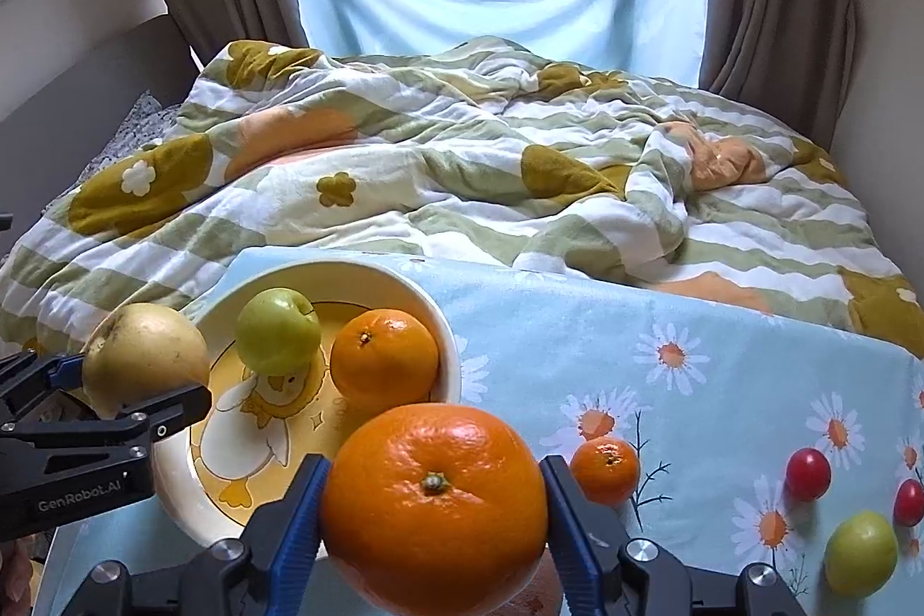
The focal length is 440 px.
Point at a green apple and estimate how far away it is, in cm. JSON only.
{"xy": [278, 323], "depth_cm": 24.0}
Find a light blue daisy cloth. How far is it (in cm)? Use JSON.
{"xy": [714, 391], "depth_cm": 23.5}
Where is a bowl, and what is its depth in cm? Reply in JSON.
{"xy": [235, 461], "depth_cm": 24.3}
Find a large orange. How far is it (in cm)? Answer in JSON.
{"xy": [431, 506], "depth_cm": 8.7}
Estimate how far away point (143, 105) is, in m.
0.965
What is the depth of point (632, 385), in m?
0.246
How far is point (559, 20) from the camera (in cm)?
100.4
